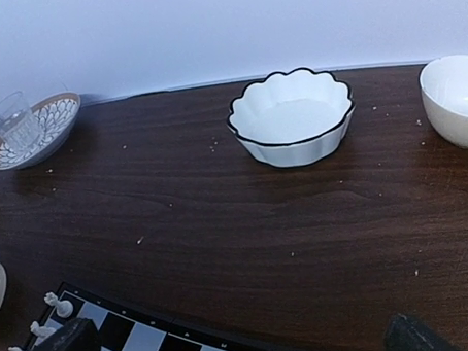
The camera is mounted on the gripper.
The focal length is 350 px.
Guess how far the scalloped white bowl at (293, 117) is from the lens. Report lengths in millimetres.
Close to 409 millimetres.
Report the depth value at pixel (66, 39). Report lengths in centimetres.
The camera is 55.9 centimetres from pixel (66, 39).
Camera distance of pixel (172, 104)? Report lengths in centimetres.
I'd estimate 52.9 centimetres.
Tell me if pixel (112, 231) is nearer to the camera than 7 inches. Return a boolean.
false
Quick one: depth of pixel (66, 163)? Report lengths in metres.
About 0.503 metres from the camera.
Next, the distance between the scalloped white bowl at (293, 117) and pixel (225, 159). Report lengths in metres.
That's roughly 0.095 metres.
